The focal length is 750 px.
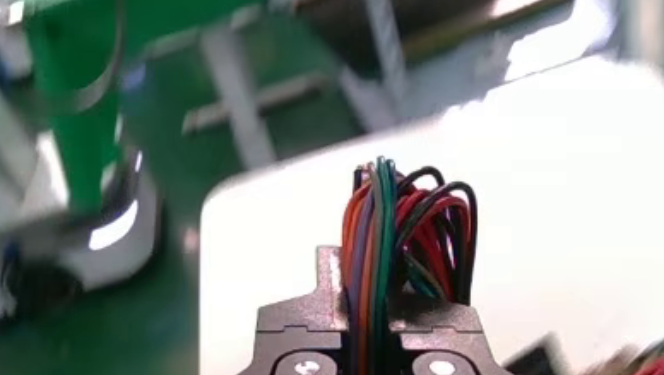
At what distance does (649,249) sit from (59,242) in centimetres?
159.2

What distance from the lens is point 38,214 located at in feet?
6.21

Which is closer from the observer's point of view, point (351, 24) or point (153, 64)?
point (351, 24)

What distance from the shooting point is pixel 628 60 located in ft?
7.65

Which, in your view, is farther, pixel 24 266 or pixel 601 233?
pixel 24 266

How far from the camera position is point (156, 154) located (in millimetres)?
2684

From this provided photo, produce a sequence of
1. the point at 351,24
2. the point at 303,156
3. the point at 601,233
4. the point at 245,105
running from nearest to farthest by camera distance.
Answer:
1. the point at 601,233
2. the point at 245,105
3. the point at 351,24
4. the point at 303,156

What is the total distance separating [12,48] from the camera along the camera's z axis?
3742 millimetres

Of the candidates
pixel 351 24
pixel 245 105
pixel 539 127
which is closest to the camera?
pixel 539 127

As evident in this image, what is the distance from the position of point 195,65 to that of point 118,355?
1684mm

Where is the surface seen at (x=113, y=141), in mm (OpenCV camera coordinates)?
(-430, -89, 1473)

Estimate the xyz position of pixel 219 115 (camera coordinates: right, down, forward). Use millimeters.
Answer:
(-405, -253, 2714)

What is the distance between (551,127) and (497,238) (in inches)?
7.99

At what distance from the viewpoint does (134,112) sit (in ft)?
9.94

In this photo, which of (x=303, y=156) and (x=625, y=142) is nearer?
(x=625, y=142)

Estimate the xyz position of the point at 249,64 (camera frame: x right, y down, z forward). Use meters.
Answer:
(-0.342, -0.495, 3.100)

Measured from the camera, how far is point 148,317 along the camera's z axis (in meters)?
1.95

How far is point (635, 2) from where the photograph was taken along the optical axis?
2640 mm

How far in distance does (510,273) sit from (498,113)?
0.960ft

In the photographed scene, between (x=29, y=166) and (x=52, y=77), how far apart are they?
2.741 ft

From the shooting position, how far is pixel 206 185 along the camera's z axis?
2.41 metres

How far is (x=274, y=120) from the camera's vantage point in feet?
8.65

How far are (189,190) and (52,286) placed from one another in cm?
60.1
